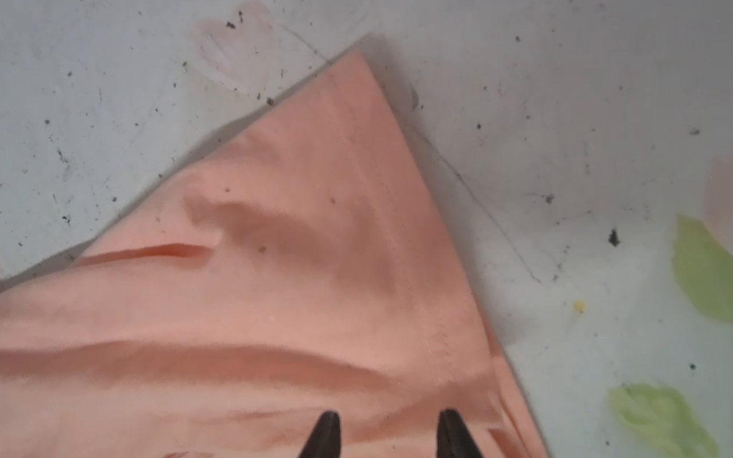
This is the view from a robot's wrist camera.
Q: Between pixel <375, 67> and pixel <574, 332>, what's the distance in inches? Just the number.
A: 4.7
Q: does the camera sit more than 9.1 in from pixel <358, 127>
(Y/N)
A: N.
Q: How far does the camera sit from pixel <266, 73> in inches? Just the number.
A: 6.0
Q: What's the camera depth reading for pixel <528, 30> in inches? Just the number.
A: 5.1
